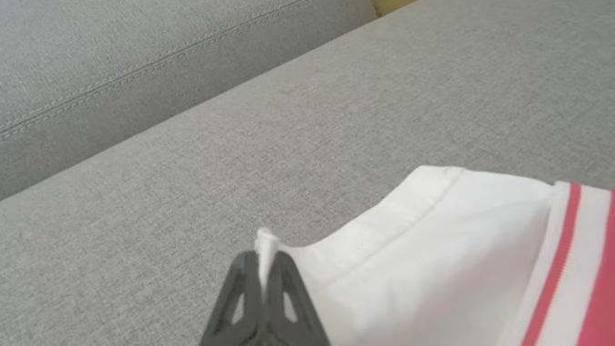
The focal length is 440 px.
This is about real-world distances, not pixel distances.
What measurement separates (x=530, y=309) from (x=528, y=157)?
8.1 centimetres

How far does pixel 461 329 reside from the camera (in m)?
0.136

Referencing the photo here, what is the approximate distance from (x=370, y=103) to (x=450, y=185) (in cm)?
8.7

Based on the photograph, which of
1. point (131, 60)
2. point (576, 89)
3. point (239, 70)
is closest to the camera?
point (576, 89)

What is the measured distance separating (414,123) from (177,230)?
4.93 inches

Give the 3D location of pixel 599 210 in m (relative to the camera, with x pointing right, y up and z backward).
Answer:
(0.103, -0.014, -0.165)

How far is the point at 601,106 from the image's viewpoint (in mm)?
224

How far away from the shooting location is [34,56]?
37.5 centimetres

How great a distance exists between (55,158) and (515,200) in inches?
13.47

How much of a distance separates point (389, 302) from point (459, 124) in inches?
4.67

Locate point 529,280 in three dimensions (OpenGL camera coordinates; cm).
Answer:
(7.2, -3.5, -14.8)

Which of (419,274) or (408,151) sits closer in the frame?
(419,274)

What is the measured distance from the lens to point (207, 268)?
0.169 meters

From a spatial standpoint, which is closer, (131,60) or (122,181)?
(122,181)

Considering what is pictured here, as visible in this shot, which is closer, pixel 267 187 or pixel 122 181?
pixel 267 187

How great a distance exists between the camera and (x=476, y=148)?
20.8 cm

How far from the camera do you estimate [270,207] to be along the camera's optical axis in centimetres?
19.2

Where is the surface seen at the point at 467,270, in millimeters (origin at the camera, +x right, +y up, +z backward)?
(51, -31, -144)

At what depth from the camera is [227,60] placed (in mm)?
430

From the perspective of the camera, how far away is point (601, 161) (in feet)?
0.643

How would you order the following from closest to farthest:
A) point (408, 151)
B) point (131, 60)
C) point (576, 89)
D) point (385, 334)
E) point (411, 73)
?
point (385, 334)
point (408, 151)
point (576, 89)
point (411, 73)
point (131, 60)

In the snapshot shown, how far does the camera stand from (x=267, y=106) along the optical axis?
0.264m
